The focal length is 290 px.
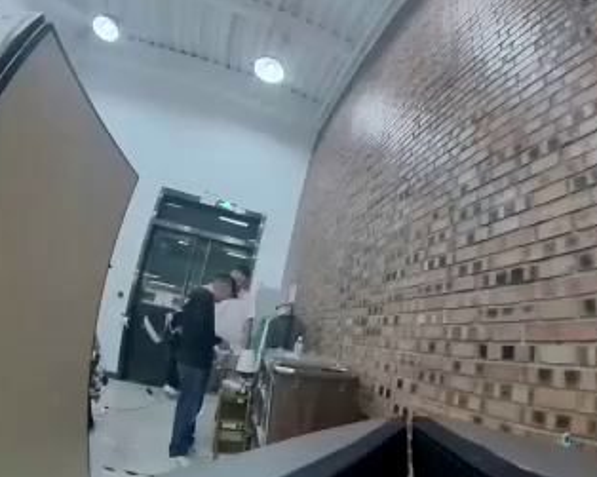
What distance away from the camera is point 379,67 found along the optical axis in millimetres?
3019

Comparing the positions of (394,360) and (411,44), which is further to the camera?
(411,44)

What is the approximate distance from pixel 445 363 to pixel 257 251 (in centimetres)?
447.8

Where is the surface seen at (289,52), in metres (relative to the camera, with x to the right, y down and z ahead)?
(-0.338, -3.216, 4.818)

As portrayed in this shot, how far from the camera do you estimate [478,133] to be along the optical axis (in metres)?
1.046

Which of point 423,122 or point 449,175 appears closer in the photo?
point 449,175

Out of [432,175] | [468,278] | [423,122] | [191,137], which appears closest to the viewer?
[468,278]

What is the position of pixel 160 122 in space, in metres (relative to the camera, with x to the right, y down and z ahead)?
(-2.501, -2.006, 5.173)

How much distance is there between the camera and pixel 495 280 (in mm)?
767

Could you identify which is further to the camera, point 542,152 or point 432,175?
point 432,175

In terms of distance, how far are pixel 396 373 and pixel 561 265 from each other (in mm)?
902

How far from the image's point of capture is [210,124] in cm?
536.7

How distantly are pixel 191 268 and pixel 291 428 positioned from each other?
4165 millimetres

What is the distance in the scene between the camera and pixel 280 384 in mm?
1289

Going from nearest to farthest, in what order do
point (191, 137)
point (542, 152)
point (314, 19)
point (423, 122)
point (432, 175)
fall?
point (542, 152) → point (432, 175) → point (423, 122) → point (314, 19) → point (191, 137)

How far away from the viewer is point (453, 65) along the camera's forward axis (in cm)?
141.8

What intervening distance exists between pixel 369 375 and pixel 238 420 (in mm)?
1654

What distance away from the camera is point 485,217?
0.886 meters

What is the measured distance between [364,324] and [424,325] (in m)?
0.609

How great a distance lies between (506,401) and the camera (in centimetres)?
58.8

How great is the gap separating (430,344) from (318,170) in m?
3.876

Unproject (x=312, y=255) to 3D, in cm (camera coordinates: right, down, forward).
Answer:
(15.7, 19.5, 339.1)

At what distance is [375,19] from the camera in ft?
11.791
